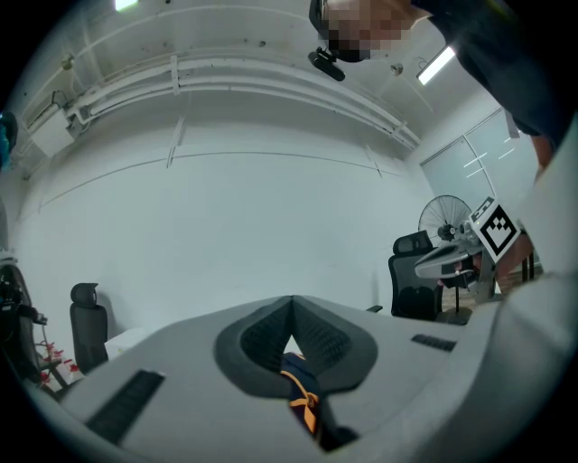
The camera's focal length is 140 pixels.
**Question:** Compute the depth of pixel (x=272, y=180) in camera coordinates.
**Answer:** I'd say 105.9 centimeters.

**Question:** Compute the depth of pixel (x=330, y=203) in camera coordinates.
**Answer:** I'd say 118.2 centimeters.

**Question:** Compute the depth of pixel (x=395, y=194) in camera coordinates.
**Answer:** I'd say 163.4 centimeters.

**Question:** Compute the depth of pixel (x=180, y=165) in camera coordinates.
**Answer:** I'd say 84.0 centimeters.

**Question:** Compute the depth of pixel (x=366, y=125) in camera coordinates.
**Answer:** I'd say 210.5 centimeters.

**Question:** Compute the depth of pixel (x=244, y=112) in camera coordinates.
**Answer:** I'd say 121.0 centimeters.

